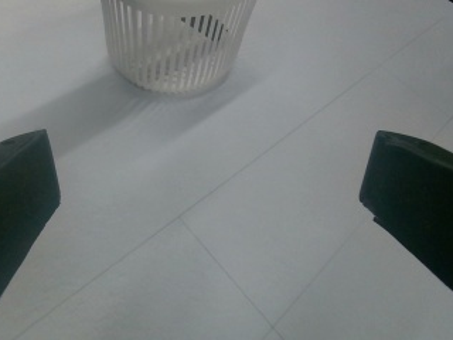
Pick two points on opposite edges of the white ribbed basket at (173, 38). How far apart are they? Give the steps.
Physical size ≈ 11.1 cm
Opposite edges: (108, 46), (238, 46)
Size in pixels = 238 - 108 = 130 px
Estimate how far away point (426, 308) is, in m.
0.214
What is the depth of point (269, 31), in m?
0.350
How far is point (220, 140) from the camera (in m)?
0.261
